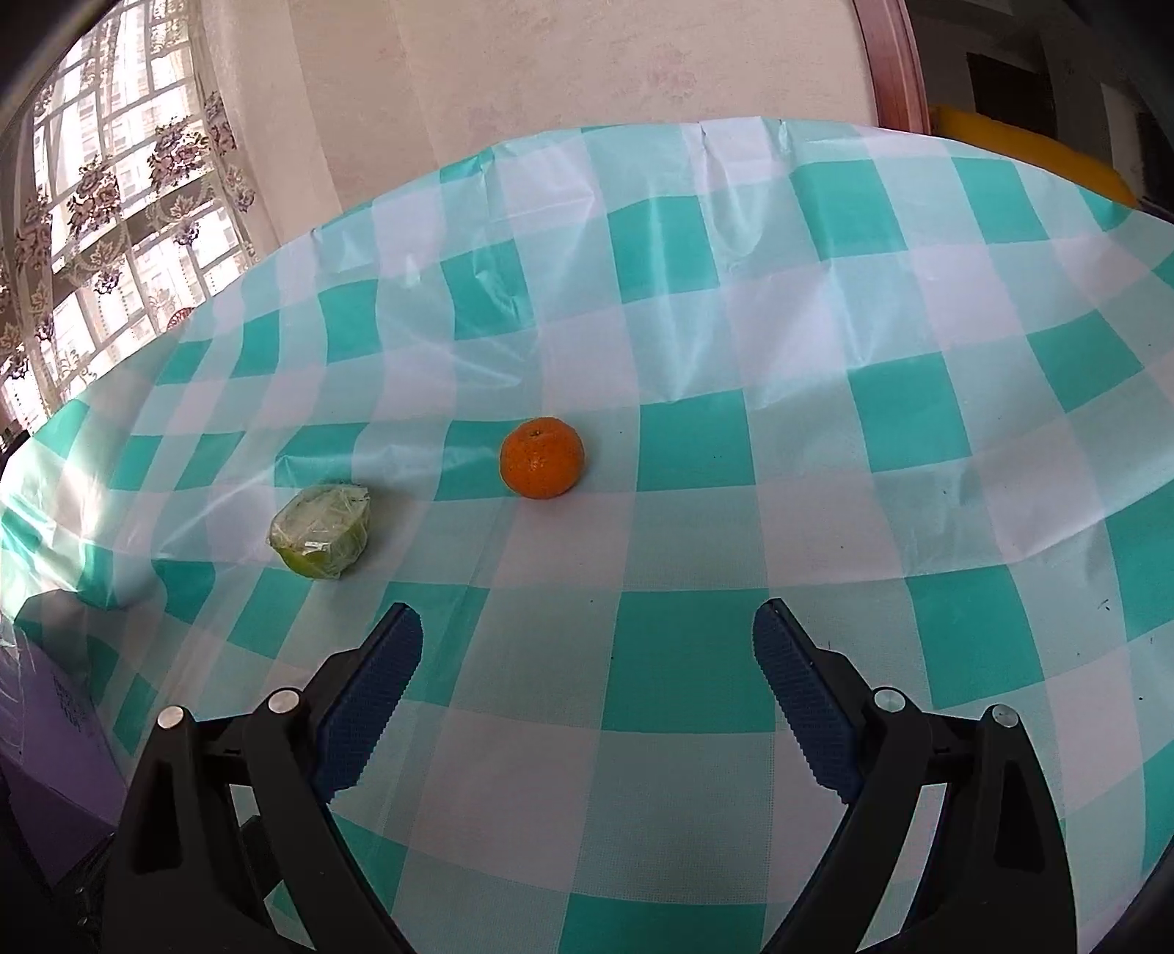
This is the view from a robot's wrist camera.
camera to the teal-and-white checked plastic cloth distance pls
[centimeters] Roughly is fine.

I'd estimate 19 centimeters.

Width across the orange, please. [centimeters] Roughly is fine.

Approximately 4 centimeters.

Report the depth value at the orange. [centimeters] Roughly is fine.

20 centimeters or so.

